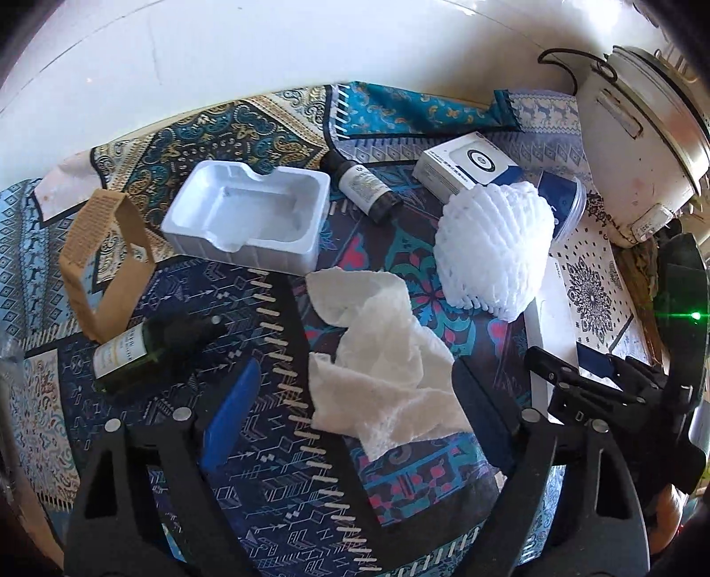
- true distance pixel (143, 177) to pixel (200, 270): 0.137 m
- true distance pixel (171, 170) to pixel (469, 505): 0.378 m
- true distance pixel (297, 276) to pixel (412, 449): 0.140 m
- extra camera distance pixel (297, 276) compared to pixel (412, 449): 0.037 m
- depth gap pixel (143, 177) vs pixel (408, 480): 0.053 m
